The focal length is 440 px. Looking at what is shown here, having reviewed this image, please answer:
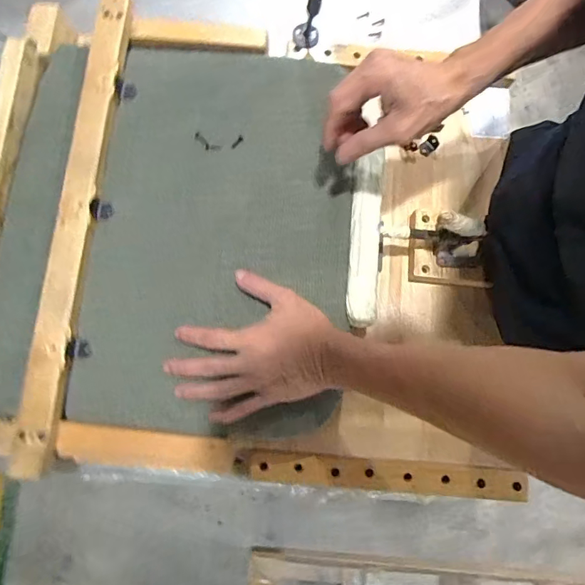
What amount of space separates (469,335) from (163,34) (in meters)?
0.51

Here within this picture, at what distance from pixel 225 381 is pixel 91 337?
14.8 centimetres

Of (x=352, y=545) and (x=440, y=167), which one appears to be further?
(x=352, y=545)

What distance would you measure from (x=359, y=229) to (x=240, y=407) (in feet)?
0.73

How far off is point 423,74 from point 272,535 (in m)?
1.17

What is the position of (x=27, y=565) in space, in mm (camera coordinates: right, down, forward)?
(-694, 716, 1150)

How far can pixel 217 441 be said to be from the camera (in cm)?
43.1

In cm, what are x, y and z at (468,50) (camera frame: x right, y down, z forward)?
(15.1, -20.8, 37.7)

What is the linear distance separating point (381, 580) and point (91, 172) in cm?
109.5

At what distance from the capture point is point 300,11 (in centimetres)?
63.1

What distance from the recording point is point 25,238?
0.48 meters

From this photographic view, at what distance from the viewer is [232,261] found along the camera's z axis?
46.8 cm

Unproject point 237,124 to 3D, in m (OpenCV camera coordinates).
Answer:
(-0.063, -0.189, 0.495)

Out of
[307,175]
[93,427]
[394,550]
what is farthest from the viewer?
[394,550]

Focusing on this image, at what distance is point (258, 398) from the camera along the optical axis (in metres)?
0.43

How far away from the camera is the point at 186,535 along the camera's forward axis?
1.14m

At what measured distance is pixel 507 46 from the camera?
1.178 feet

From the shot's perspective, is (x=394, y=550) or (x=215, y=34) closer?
(x=215, y=34)

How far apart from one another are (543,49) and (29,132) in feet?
1.76

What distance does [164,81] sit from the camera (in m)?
0.51

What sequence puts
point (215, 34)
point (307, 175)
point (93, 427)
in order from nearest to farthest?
point (93, 427)
point (307, 175)
point (215, 34)

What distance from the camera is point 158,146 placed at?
0.49 meters

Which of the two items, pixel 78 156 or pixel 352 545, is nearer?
pixel 78 156
